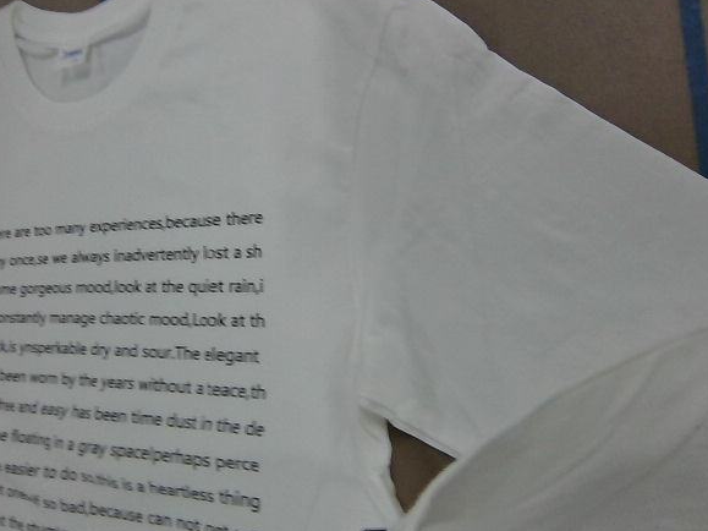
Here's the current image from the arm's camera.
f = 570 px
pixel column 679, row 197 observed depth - 27.0 cm.
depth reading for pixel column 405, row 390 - 28.7 cm.
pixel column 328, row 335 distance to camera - 30.1 cm.
